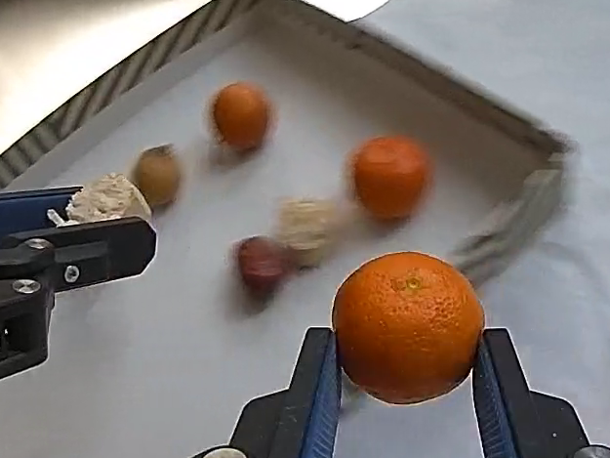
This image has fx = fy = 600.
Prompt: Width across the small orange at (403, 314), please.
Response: 2.9 cm

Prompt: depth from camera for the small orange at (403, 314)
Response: 11.2 cm

